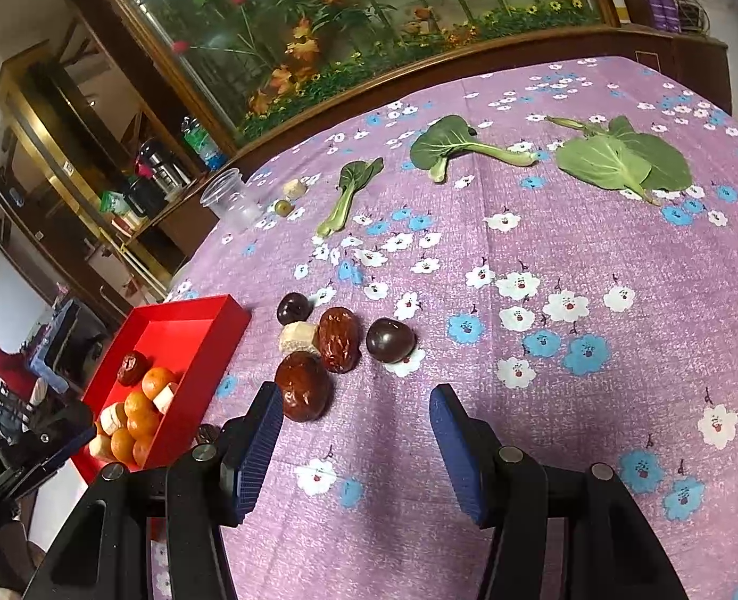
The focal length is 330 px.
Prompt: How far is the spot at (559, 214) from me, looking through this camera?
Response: 8.2 in

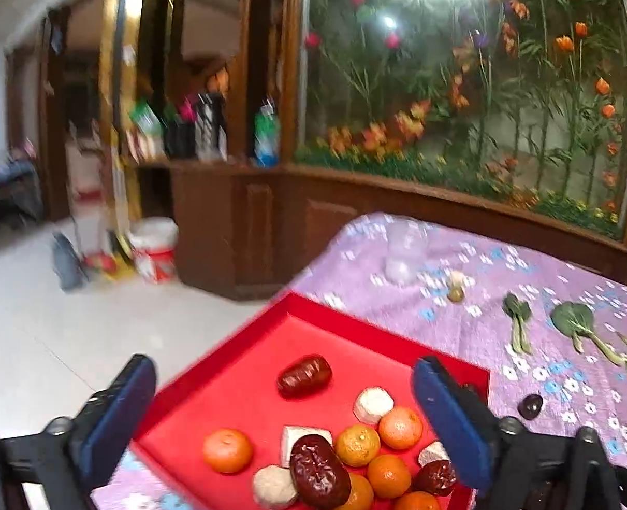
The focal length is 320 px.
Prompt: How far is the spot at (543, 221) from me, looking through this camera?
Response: 44.4 in

